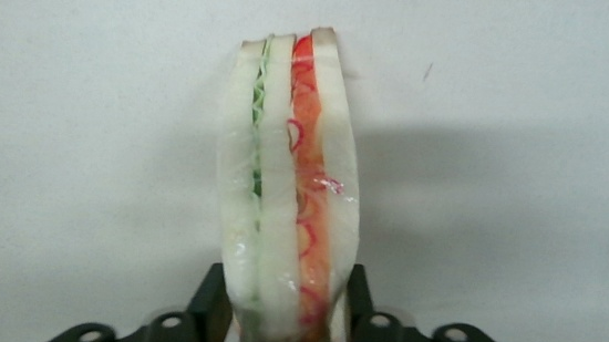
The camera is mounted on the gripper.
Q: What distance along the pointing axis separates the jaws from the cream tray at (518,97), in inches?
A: 2.8 in more.
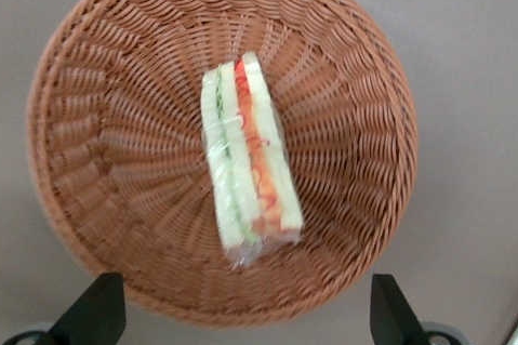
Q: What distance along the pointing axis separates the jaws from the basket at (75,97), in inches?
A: 7.0 in more.
